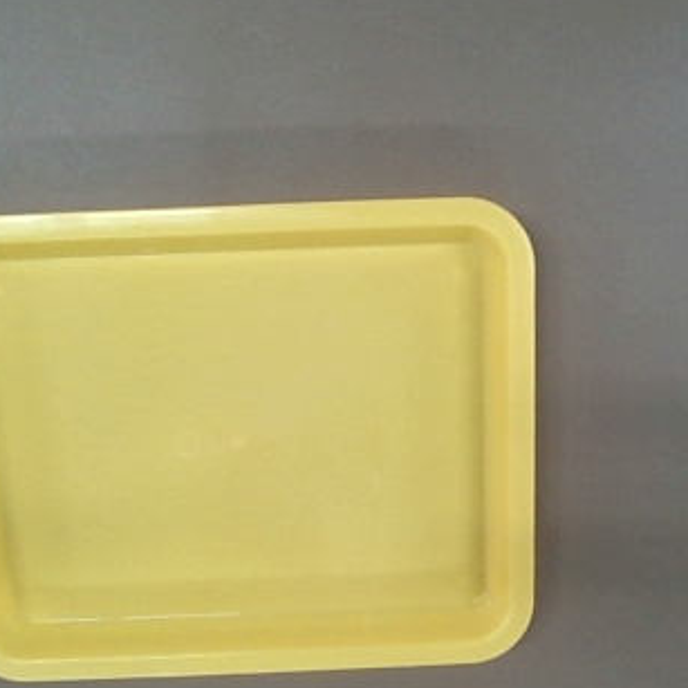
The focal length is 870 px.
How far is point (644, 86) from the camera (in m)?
0.467
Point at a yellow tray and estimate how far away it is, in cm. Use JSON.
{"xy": [229, 648], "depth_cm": 51.4}
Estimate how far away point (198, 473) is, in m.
0.509
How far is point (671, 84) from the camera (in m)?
0.467
